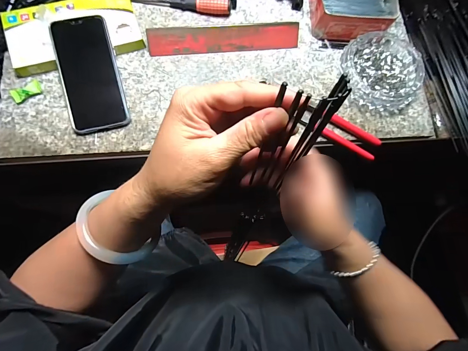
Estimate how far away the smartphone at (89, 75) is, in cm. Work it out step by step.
Opposite edges: (75, 17), (102, 130)
Actual size parallel to the image plane ≈ 15.7 cm
Size in the image = √((102 - 75)² + (130 - 17)²) = 116 px
Focal length ≈ 260 px
Distance from the camera = focal length · actual size / size in the image = 260 · 15.7 / 116 = 35.2 cm
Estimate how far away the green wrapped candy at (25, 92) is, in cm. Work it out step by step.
Opposite edges: (12, 98), (41, 84)
Actual size parallel to the image plane ≈ 4.4 cm
Size in the image = √((41 - 12)² + (98 - 84)²) = 32 px
Distance from the camera = focal length · actual size / size in the image = 260 · 4.4 / 32 = 35.8 cm
